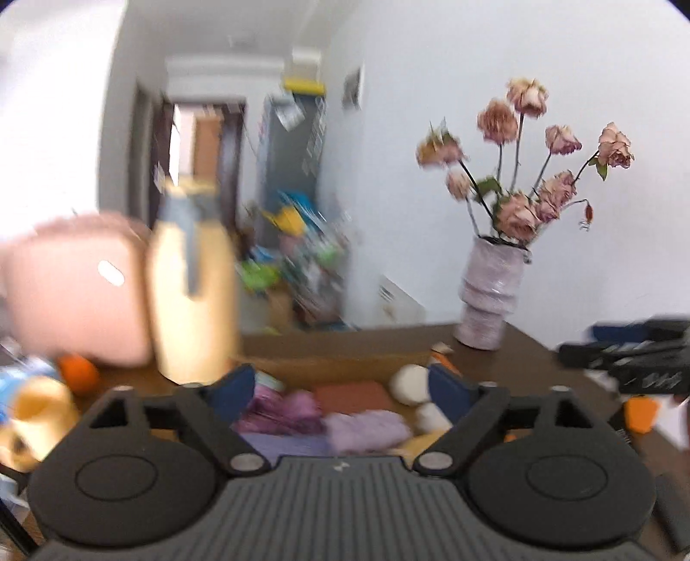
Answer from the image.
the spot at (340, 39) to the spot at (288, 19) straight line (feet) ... 2.2
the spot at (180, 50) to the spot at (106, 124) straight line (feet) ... 6.0
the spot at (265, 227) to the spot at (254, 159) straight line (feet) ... 5.7
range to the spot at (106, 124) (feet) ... 6.1
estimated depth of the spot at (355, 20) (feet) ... 6.3
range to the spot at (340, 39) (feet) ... 7.4
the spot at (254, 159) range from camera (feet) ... 13.5
